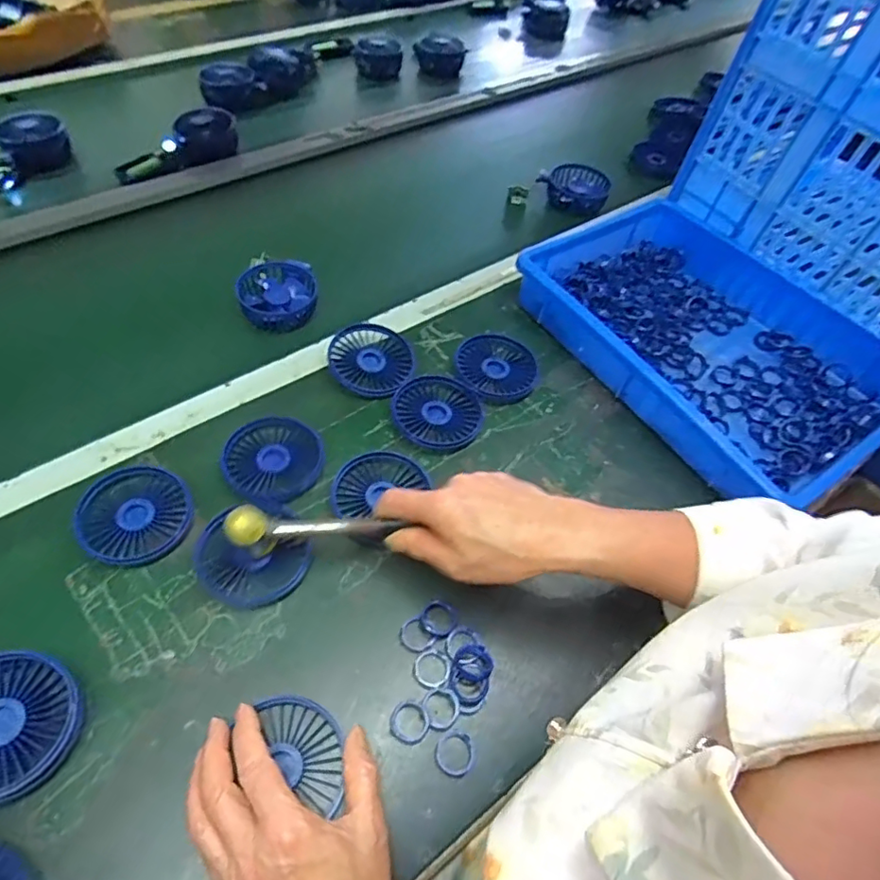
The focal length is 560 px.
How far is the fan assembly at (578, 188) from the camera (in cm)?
81.1
